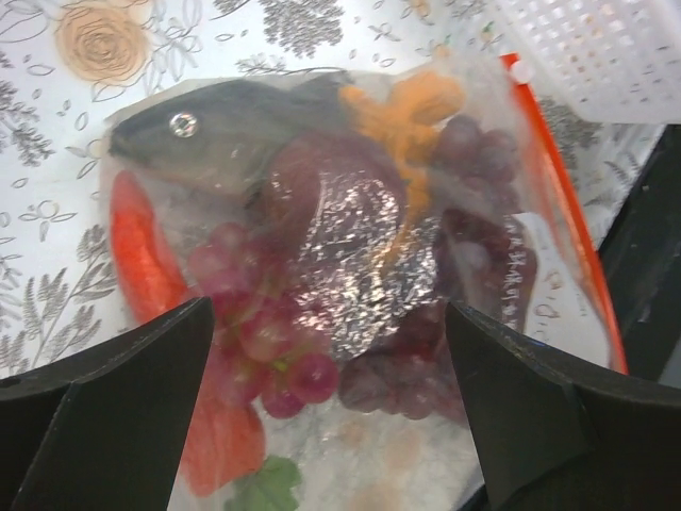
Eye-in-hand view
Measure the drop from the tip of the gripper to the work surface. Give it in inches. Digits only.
3.6
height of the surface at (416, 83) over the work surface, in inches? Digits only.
1.5
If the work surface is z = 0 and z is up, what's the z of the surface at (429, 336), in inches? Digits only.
3.0
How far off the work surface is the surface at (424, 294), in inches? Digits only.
3.3
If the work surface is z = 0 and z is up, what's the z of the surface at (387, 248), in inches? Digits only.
3.2
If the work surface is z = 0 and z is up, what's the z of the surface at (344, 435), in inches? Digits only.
0.0
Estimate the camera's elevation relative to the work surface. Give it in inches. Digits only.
9.1
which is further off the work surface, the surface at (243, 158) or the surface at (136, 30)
surface at (243, 158)
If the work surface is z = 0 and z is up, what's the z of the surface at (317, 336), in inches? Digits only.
3.2
